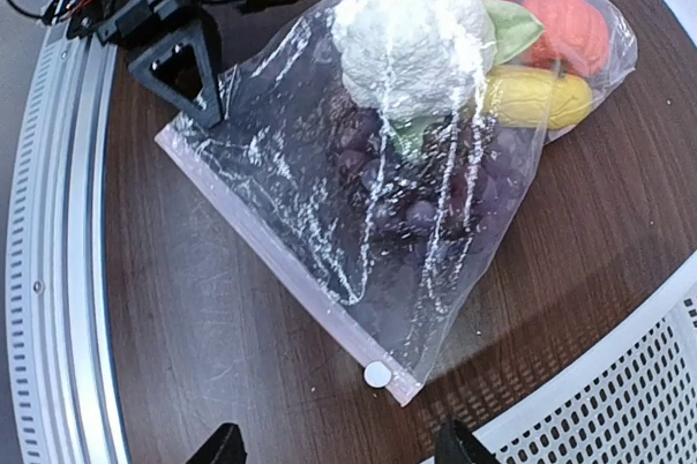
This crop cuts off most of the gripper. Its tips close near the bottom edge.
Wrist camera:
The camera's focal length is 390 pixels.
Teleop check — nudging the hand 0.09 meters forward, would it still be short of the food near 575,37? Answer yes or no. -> yes
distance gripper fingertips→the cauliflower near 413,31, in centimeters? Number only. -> 20.7
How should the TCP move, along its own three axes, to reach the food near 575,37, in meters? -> right by 0.165; up by 0.127; forward by 0.186
